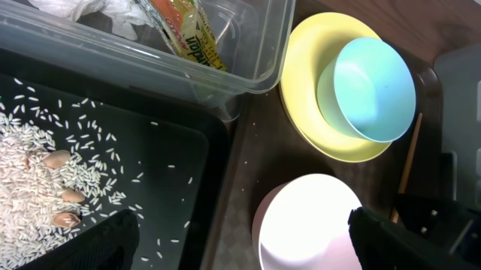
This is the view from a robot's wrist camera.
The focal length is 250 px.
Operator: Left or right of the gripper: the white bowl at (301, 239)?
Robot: I'm going with right.
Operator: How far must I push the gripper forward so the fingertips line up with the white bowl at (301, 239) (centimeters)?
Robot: Roughly 11.7 cm.
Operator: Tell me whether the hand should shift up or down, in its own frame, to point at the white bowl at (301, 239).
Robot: It's down.
